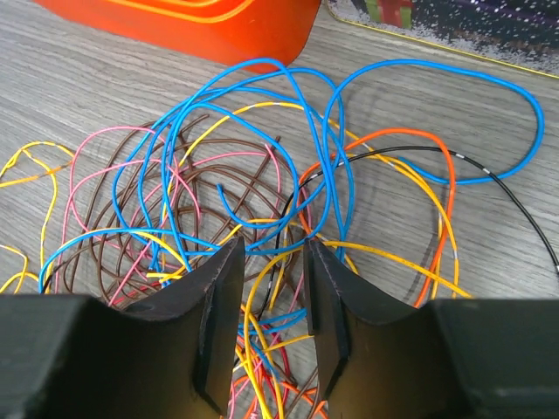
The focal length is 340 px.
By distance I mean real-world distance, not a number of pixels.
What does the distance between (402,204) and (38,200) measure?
22.8 centimetres

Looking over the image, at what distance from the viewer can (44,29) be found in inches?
8.82

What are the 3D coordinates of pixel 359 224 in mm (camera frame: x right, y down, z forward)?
(36, 7, 159)

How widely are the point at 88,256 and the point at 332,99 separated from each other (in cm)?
17.3

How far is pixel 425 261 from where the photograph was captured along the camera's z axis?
0.150 metres

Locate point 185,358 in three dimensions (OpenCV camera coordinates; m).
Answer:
(-0.017, 0.027, 0.061)

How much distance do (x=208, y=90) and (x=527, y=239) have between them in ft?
0.538

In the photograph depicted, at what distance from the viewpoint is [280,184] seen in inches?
6.61

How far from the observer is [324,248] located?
0.132m

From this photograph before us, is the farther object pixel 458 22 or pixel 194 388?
pixel 458 22

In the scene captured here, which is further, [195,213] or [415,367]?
[195,213]

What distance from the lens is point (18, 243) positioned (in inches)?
9.13

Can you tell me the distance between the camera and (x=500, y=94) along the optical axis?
14.0 centimetres

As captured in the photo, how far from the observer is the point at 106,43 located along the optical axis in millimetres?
208

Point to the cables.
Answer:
(261, 175)

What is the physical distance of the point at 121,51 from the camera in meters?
0.204

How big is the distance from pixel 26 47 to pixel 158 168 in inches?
5.45

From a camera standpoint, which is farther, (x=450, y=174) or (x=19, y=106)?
(x=19, y=106)
